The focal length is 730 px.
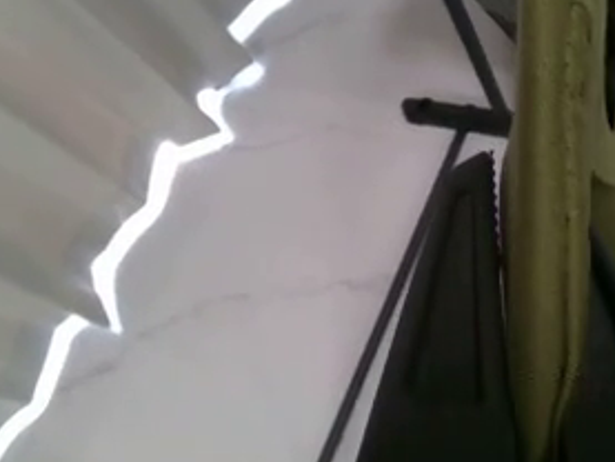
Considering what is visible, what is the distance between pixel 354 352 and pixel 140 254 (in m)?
0.52

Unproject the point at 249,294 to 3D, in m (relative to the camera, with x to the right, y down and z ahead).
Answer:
(-0.096, 0.110, 1.310)

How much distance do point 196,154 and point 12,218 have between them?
0.37m

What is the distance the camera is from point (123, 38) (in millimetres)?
1335

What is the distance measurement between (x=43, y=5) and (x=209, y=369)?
652 mm

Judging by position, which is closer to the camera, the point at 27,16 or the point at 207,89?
the point at 27,16

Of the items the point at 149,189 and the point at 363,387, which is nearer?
the point at 363,387

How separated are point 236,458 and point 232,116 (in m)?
0.68

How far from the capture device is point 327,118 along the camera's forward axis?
1.40m

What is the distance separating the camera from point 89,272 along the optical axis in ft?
4.71

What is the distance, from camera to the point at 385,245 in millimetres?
1221

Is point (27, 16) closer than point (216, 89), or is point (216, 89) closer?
point (27, 16)

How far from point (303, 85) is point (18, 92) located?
51.1cm

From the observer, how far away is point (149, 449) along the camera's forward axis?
1272 millimetres

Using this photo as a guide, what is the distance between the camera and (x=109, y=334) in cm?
142.3

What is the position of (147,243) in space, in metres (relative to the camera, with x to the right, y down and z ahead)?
(-0.301, 0.022, 1.474)

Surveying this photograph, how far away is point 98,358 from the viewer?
1402 millimetres

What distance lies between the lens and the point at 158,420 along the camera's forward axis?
1.29m

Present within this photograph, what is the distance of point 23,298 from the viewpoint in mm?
1338

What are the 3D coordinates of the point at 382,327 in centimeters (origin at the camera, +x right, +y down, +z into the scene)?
(12.2, 15.3, 115.1)

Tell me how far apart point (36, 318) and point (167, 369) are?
251 millimetres
